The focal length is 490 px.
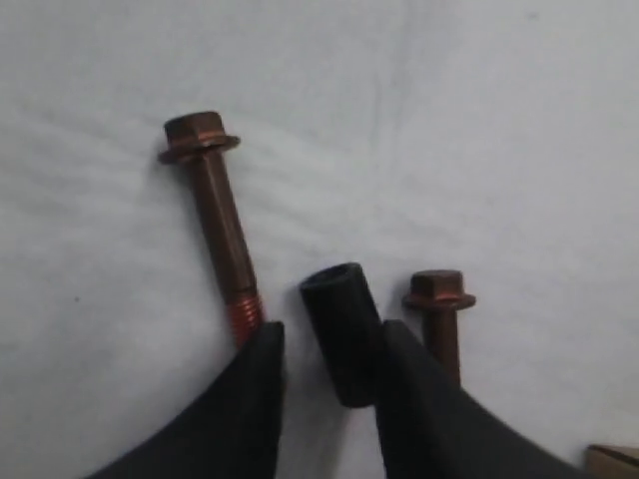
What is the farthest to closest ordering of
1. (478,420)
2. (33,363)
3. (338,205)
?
1. (338,205)
2. (33,363)
3. (478,420)

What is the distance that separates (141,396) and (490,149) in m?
0.123

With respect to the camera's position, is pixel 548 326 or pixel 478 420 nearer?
pixel 478 420

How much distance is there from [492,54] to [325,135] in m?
0.065

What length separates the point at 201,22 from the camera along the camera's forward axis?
0.134 meters

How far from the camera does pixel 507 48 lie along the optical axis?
0.162 m

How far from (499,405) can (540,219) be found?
6.0 cm

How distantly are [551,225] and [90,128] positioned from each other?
0.458 feet

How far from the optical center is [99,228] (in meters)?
0.121

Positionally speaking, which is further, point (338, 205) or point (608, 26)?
point (608, 26)

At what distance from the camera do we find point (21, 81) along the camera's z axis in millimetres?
120

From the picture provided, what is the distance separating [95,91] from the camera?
124mm

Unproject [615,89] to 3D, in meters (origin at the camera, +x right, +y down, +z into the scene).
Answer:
(0.103, -0.045, 0.173)

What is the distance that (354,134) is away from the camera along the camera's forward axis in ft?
0.470

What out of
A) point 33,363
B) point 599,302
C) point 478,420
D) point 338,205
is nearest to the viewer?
point 478,420

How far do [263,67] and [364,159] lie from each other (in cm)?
3.9

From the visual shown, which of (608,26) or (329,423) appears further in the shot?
(608,26)

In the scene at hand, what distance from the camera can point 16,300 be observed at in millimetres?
114

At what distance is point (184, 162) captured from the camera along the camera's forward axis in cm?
11.7

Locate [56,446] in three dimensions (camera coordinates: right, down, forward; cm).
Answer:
(-6.1, 5.3, 11.3)

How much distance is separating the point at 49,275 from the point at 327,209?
0.235ft

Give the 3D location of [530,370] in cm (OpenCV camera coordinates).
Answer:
(6.4, 4.7, 15.2)

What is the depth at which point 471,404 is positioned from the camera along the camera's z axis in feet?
0.251
